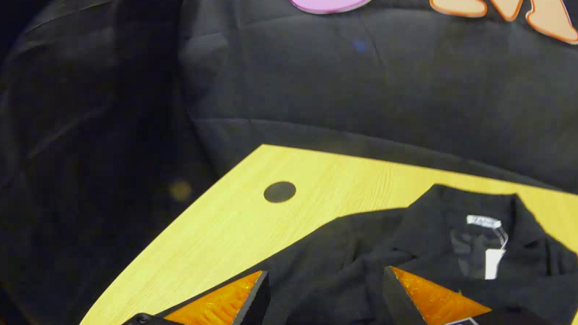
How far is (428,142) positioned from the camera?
48.6cm

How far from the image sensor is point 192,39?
2.179ft

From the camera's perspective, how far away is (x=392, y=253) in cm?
21.6

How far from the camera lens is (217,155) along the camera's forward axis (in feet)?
2.904

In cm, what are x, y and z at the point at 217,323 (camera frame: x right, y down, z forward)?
(-3.4, 7.6, 7.7)

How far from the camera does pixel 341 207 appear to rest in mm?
308

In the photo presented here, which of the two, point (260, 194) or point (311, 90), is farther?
point (311, 90)

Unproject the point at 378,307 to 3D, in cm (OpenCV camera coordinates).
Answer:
(7.6, 14.4, 16.4)

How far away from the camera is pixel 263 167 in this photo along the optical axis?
43.7 centimetres

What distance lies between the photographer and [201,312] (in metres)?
0.085

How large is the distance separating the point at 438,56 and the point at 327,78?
0.259 m

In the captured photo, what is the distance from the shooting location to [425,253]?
20.9 centimetres

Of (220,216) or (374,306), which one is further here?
(220,216)

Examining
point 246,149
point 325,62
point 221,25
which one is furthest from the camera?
point 246,149

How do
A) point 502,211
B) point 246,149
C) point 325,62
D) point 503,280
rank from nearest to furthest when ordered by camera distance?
point 503,280
point 502,211
point 325,62
point 246,149

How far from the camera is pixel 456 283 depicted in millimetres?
164

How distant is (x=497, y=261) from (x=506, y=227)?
6.8 cm

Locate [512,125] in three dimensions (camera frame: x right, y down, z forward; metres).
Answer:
(0.458, -0.113, 0.336)

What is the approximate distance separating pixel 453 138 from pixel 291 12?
0.505 meters

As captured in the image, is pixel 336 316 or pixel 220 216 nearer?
pixel 336 316

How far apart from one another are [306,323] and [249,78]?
66.0 centimetres

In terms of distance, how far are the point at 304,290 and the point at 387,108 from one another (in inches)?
18.22

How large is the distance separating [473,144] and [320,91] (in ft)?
1.261
